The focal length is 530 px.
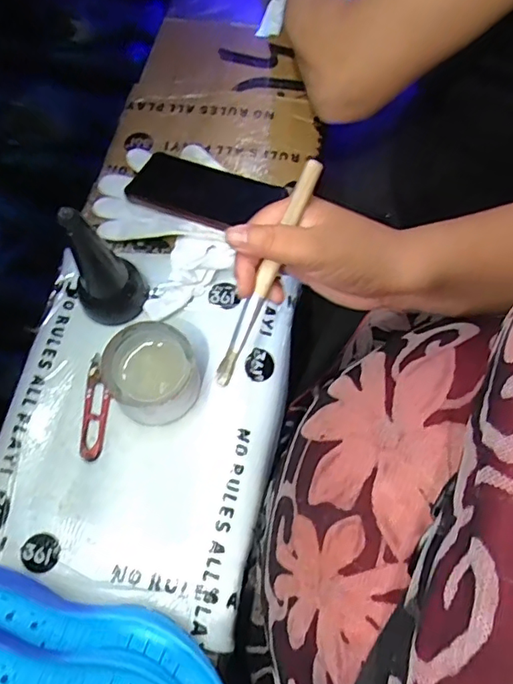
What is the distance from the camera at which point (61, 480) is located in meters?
0.480

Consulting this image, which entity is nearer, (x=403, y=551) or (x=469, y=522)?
(x=469, y=522)

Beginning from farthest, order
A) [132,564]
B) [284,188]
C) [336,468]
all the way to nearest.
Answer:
[284,188], [132,564], [336,468]

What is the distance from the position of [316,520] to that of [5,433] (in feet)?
1.070

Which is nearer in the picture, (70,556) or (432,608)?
(432,608)

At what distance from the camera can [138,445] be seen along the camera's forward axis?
19.35 inches

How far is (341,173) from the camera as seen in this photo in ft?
2.615

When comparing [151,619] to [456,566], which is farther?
[151,619]

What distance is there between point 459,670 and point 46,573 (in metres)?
0.367

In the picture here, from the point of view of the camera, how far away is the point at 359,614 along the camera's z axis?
0.279 metres

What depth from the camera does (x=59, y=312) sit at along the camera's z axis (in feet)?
1.791

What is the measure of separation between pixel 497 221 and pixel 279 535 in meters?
0.256

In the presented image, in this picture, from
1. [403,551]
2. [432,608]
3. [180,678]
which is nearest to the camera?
[432,608]

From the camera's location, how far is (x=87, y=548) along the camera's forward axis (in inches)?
17.93

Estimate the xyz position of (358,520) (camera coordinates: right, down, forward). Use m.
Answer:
(0.056, 0.098, 0.295)

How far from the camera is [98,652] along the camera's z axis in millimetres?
383

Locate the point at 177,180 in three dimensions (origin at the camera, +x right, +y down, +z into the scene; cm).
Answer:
(-9.1, -18.5, 60.2)

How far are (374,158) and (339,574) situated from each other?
0.606 meters

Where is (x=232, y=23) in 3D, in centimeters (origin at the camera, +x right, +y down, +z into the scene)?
(-3.6, -46.3, 76.2)

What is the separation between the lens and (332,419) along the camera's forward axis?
1.144ft

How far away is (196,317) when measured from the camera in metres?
0.550

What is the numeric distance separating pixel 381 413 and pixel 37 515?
0.326 metres

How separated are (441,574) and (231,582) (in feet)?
0.885
